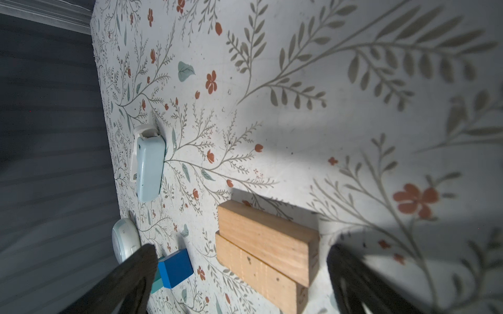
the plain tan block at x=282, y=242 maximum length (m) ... 0.075
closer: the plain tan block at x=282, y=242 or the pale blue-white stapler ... plain tan block
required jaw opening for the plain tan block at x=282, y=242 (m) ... 0.030
